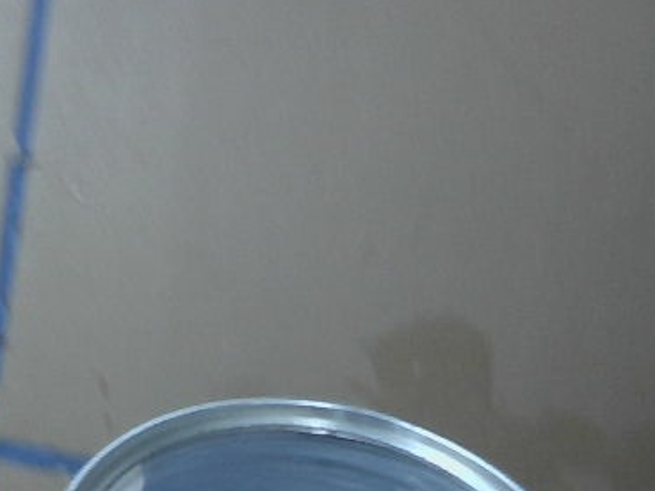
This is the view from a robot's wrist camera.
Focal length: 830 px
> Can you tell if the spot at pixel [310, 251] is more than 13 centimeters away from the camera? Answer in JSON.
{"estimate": true}
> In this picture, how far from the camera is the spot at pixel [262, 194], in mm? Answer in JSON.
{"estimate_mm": 312}
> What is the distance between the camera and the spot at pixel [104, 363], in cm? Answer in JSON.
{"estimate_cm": 32.3}
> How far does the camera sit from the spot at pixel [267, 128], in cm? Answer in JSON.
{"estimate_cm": 31.2}
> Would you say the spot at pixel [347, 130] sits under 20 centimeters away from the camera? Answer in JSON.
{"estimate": false}
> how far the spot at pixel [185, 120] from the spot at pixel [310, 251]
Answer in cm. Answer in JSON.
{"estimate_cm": 7.2}
